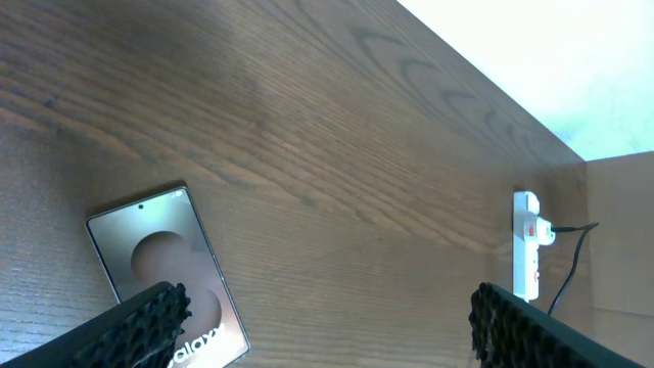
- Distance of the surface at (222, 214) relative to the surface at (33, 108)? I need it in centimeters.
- That's roughly 16.1 centimeters.
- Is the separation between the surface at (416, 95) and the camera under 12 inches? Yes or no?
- No.
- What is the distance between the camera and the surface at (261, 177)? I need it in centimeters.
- 34.4 centimeters or so.
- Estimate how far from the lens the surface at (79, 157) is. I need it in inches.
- I'd say 10.0 inches.
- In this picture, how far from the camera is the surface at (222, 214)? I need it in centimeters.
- I'd estimate 31.5 centimeters.
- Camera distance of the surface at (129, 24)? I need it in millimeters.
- Somewhere near 286 millimeters.
